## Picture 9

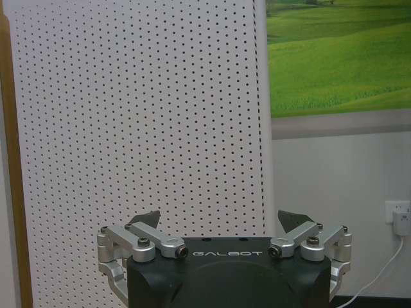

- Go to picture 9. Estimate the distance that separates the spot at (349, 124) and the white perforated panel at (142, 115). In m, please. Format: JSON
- {"result_m": 0.813}
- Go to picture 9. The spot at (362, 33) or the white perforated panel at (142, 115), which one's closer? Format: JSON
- {"result": "white perforated panel at (142, 115)"}
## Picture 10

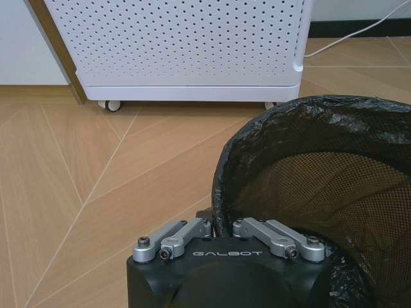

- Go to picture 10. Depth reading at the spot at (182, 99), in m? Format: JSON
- {"result_m": 0.676}
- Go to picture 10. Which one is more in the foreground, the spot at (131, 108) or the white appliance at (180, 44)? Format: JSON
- {"result": "white appliance at (180, 44)"}
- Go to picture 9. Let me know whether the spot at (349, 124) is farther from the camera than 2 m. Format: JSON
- {"result": false}
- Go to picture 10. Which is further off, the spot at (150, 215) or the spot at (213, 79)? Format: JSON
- {"result": "spot at (213, 79)"}
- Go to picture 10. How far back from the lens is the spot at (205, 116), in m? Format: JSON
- {"result_m": 0.708}
